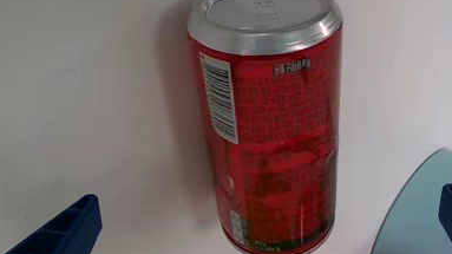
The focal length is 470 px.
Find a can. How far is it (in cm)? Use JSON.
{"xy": [267, 72], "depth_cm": 13.7}
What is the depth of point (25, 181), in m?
0.144
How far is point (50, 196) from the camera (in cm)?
15.2
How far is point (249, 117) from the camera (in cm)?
14.7
